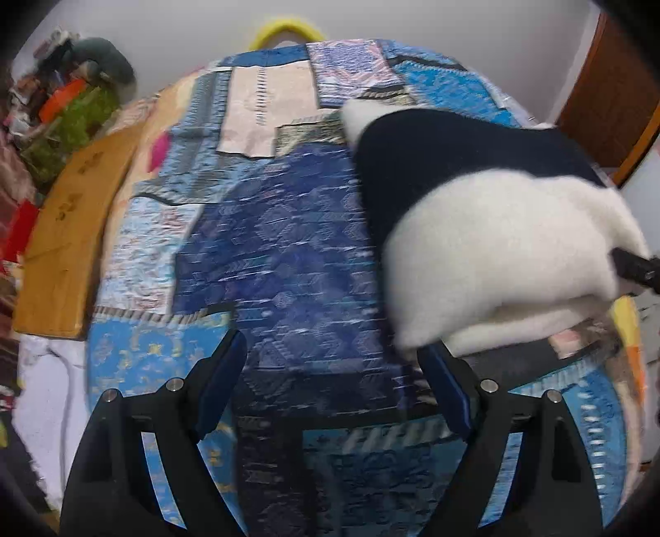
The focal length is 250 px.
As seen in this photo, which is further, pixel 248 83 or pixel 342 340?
pixel 248 83

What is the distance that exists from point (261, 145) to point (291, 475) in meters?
0.40

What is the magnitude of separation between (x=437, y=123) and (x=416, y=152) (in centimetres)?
3.2

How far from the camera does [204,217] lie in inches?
9.15

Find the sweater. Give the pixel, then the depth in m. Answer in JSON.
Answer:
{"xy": [495, 231], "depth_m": 0.089}

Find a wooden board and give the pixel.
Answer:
[69,231]

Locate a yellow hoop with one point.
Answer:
[285, 27]

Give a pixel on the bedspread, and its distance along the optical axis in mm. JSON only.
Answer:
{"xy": [288, 247], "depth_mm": 178}

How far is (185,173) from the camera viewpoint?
272mm

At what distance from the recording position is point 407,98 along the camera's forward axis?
0.33 meters

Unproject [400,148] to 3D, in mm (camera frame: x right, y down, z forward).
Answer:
(41, -70, 135)

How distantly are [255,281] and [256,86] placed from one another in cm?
42.2

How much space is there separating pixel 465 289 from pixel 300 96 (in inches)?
17.31

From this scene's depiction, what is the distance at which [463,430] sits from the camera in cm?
5.9

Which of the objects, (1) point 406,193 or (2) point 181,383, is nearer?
(2) point 181,383

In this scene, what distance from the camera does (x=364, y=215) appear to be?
188 mm

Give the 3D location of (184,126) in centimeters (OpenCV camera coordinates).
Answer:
(-23.9, -23.0, 31.8)

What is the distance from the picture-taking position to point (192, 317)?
0.608 ft

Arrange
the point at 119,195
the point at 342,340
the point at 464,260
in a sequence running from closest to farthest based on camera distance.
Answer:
the point at 464,260
the point at 342,340
the point at 119,195

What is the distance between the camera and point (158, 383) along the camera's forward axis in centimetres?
15.8

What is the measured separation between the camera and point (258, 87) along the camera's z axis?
0.38m
